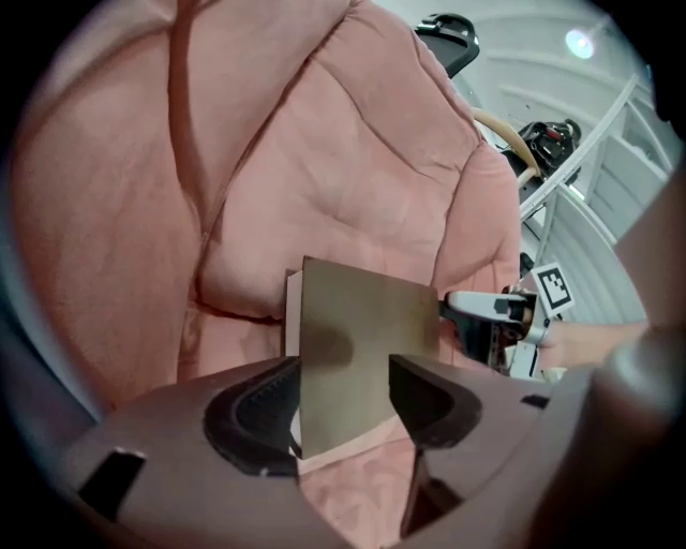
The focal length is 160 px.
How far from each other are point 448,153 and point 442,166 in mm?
32

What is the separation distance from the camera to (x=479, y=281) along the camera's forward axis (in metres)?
0.276

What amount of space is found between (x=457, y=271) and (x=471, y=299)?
0.548 ft

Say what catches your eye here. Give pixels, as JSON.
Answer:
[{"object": "book", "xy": [364, 344]}]

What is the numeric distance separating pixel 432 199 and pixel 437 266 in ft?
0.456

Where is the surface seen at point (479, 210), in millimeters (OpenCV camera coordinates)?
(282, -134, 269)

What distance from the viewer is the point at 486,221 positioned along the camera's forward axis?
26.6cm

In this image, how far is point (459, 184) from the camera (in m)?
0.284

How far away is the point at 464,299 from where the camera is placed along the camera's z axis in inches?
6.70

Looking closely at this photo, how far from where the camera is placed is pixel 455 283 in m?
0.310

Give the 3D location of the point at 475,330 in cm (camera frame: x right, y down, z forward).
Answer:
(57.2, 24.8, 57.8)

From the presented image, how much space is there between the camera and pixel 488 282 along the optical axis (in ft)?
0.865

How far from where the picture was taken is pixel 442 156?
0.798ft

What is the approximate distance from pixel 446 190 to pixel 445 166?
0.049m

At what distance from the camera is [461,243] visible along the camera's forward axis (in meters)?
0.294
